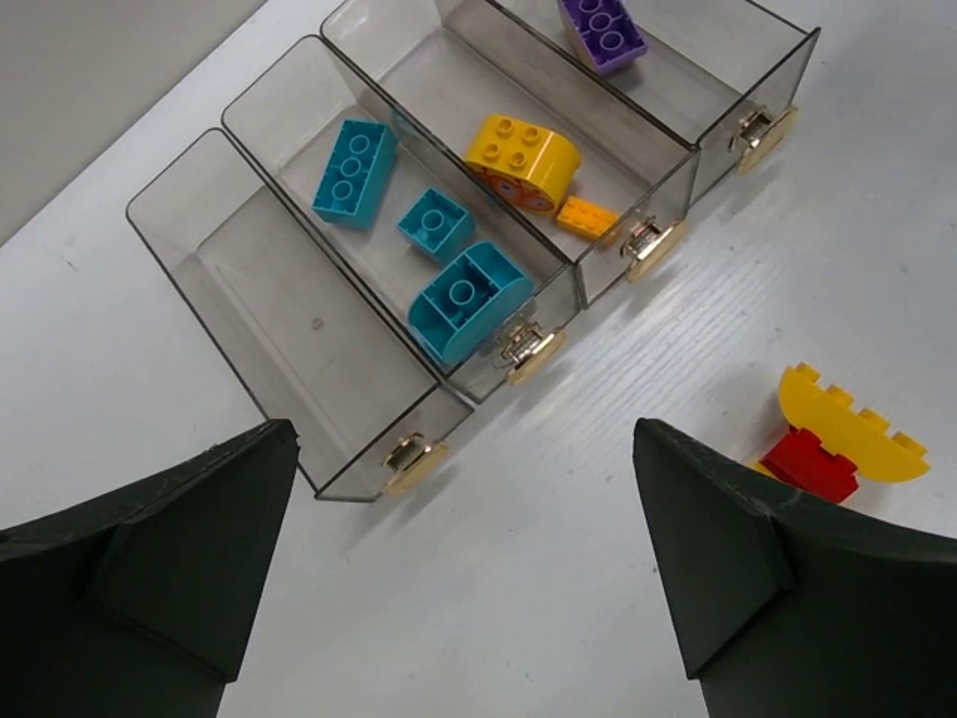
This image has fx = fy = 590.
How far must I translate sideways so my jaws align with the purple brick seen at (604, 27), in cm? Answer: Right 8 cm.
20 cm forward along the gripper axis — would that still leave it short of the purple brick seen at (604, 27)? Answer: Yes.
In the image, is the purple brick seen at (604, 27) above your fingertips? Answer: Yes.
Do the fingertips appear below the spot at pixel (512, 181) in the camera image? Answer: Yes.
